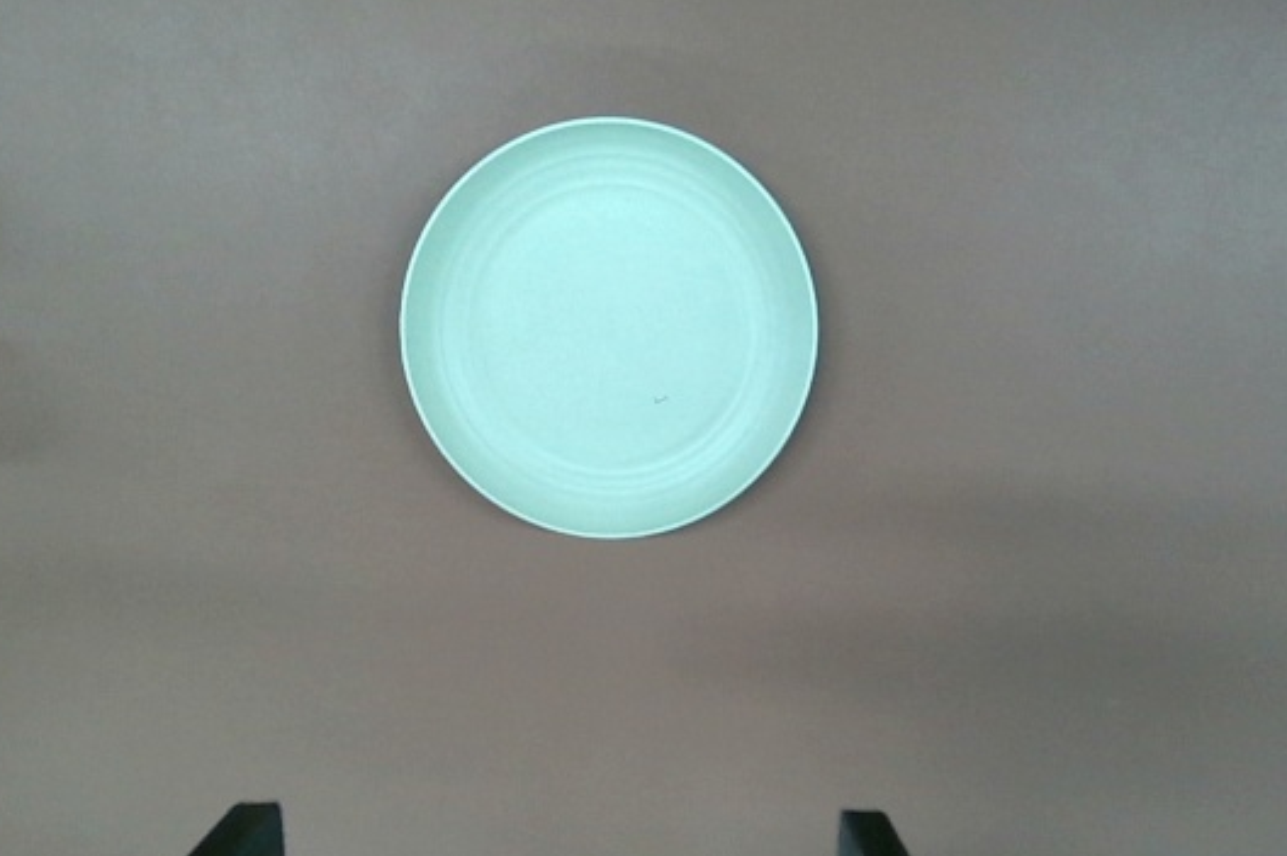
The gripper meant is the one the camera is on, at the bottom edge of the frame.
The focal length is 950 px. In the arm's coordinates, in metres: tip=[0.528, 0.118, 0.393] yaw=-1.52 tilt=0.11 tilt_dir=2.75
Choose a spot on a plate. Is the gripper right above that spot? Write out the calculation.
Plate: pixel (611, 319)
Where the gripper would land: (637, 447)
Error right in the picture ≈ -0.013 m
Error up in the picture ≈ 0.072 m
Picture right, in the arm's axes = (cos(yaw), sin(yaw)) = (cos(-1.52), sin(-1.52)) = (0.051, -0.999)
Picture up, in the arm's axes = (-sin(yaw), cos(yaw)) = (0.999, 0.051)
Move = error right × picture right + error up × picture up = -0.013 × (0.051, -0.999) + 0.072 × (0.999, 0.051) = (0.071, 0.017) m
New position = tip + move = (0.528, 0.118) + (0.071, 0.017) = (0.599, 0.135) m
Length of the move = √(0.071² + 0.017²) = 0.073 m
Lined up (within 0.02 m)? 0.073 ≥ 0.02, so no
